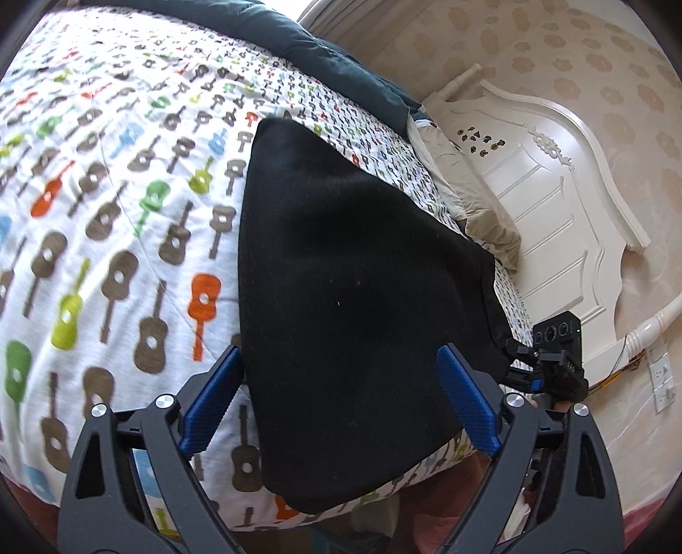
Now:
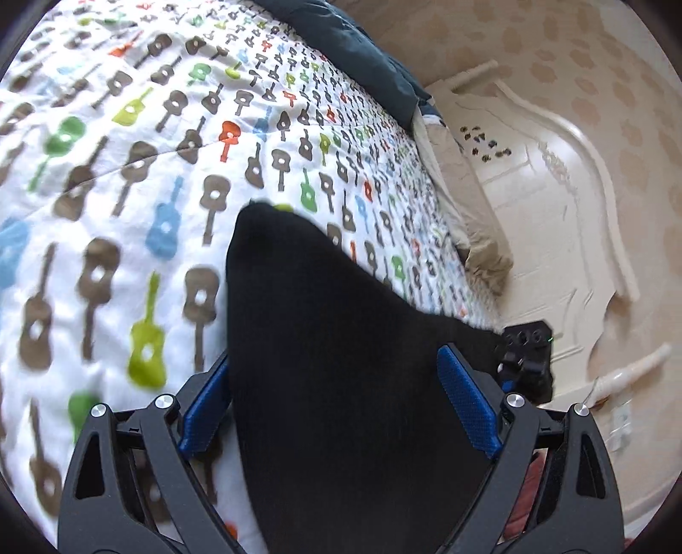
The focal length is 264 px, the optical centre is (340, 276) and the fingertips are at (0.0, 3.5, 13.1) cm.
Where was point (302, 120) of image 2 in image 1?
[300, 116]
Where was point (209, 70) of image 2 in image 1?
[234, 87]
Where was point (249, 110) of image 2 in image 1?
[263, 108]
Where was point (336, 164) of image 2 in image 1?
[327, 141]
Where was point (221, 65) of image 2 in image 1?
[241, 84]
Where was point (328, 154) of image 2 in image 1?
[321, 135]
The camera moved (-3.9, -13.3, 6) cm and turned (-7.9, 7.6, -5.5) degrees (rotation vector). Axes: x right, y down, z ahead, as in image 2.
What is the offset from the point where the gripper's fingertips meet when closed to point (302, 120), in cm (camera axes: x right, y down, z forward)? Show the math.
Match in image 1: (300, 116)
Lens distortion: too large to triangulate
Depth by eye ≈ 24.2 cm
Right of the camera ≈ -4.0 cm
Down from the camera ≈ -16.6 cm
From the fingertips = (right, down, depth) - fingertips = (-4.0, -16.6, 24.2) - (0.0, 3.5, 13.1) = (-4.0, -20.1, 11.1) cm
Is that point where the fingertips would close? no
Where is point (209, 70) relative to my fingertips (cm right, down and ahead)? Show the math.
Match in image 1: (234, 87)
Lens distortion: too large to triangulate
Depth by eye ≈ 15.0 cm
Right of the camera ≈ -11.1 cm
Down from the camera ≈ -17.4 cm
From the fingertips = (right, down, depth) - fingertips = (-11.1, -17.4, 15.0) - (0.0, 3.5, 13.1) = (-11.1, -20.9, 1.9) cm
Is that point where the fingertips would close? no
